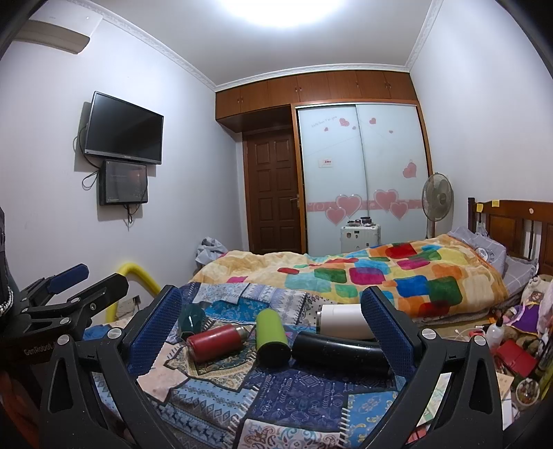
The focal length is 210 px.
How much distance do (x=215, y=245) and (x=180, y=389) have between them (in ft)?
6.083

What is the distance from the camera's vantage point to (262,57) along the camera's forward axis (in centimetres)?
179.8

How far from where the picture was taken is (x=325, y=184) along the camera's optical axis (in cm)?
222.8

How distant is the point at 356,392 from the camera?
0.820 feet

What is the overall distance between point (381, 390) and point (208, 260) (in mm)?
1879

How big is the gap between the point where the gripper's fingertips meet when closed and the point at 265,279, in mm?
731

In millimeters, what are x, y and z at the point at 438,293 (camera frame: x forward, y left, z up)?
(620, -658, -253)

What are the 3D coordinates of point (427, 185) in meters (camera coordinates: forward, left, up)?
(1.437, -1.341, 0.372)

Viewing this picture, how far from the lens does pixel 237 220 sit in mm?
3055

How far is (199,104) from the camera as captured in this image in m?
2.091

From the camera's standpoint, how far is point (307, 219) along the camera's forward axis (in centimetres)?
233.1

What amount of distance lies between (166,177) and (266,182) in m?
1.603

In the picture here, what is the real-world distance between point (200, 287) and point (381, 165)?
2086 mm

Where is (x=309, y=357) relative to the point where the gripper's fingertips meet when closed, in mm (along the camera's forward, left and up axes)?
(201, -68, -195)

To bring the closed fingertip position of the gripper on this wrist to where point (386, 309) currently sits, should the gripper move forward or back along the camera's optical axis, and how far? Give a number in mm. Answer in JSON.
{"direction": "back", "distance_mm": 39}

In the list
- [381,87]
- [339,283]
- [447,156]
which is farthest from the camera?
[381,87]

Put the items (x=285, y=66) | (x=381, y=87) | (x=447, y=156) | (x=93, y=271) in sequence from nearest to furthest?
(x=93, y=271), (x=447, y=156), (x=381, y=87), (x=285, y=66)

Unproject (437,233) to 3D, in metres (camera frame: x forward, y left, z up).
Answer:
(1.715, -1.717, -0.049)

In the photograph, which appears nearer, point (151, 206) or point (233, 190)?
point (151, 206)

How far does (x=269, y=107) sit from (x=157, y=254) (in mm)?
2000

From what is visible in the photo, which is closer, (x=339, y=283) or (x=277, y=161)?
(x=339, y=283)

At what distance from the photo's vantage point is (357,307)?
1.347ft

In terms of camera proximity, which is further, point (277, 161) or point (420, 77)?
point (277, 161)

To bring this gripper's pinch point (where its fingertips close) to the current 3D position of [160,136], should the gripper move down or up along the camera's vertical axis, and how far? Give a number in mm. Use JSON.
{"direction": "up", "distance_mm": 786}

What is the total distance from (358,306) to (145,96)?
1985 mm

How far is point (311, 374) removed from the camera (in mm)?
318

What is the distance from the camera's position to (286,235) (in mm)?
3011
